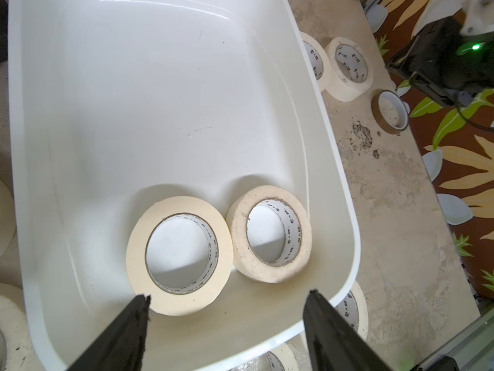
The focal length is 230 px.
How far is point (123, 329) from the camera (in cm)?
7.4
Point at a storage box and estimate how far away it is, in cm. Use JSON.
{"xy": [154, 81], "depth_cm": 33.2}
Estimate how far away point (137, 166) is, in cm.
29.5
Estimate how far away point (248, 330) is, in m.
0.229
